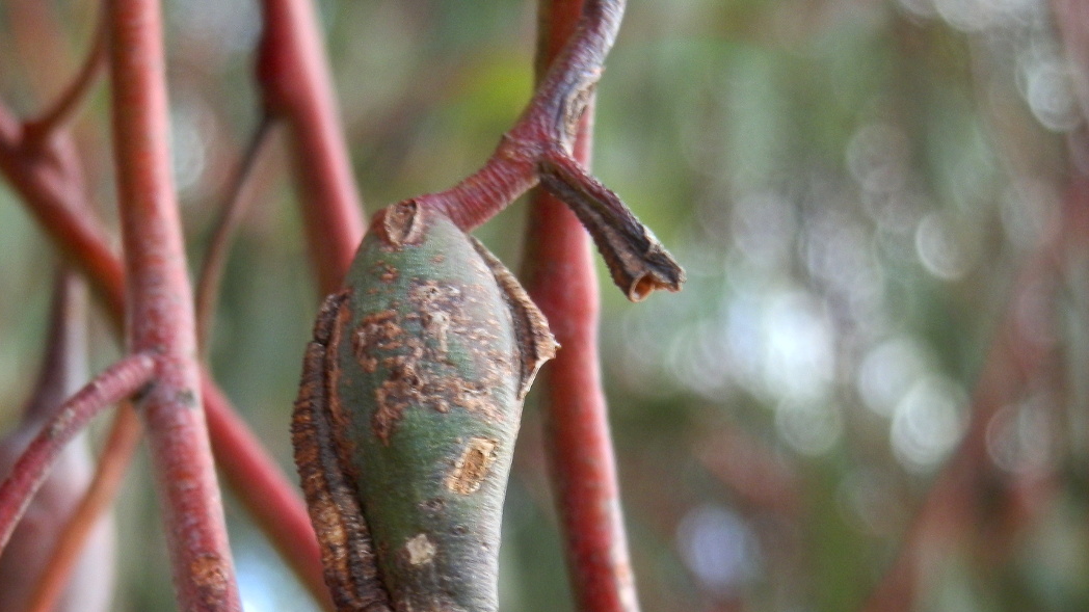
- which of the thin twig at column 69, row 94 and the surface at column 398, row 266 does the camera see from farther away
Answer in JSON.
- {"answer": "thin twig at column 69, row 94"}
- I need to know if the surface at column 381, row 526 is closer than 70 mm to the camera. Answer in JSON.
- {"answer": false}
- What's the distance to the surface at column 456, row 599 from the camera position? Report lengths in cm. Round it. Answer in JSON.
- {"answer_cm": 9}
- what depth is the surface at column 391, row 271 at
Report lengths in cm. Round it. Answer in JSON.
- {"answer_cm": 9}
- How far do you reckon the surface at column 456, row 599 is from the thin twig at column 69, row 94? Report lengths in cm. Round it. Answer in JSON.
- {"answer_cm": 7}
